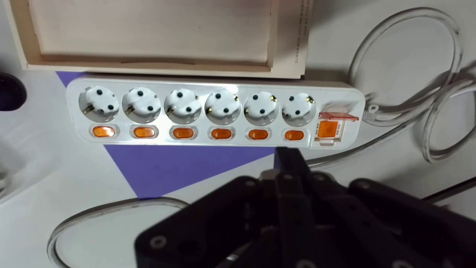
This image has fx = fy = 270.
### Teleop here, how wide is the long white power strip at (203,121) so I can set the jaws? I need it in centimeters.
7.2 cm.

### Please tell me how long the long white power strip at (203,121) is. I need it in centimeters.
31.8 cm.

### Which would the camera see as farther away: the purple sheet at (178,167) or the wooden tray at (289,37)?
The purple sheet.

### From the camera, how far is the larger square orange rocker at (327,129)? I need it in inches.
12.5 in.

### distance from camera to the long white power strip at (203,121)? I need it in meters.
0.297 m.

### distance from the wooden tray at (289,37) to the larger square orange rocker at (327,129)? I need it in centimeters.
11.3 cm.

